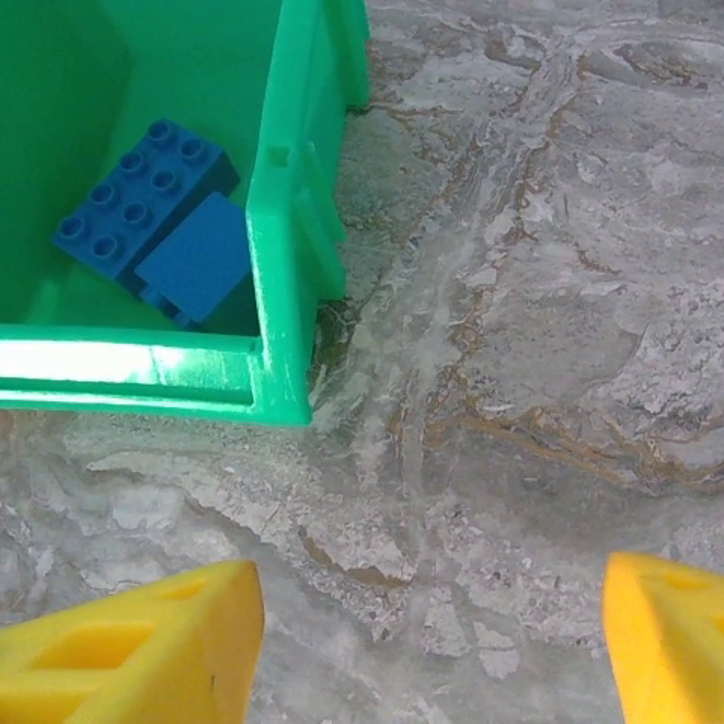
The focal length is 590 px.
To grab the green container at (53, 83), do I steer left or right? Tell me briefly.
Left, as far as I can tell.

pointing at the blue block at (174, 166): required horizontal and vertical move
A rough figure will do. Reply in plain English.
Needs 9 centimeters to the left and 4 centimeters up to point at the blue block at (174, 166).

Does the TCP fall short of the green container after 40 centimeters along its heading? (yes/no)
No

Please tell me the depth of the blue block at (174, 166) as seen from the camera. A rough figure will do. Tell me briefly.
Looks like 22 centimeters.

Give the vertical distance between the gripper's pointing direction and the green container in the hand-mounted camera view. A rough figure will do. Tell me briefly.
7 centimeters up relative to the gripper axis.

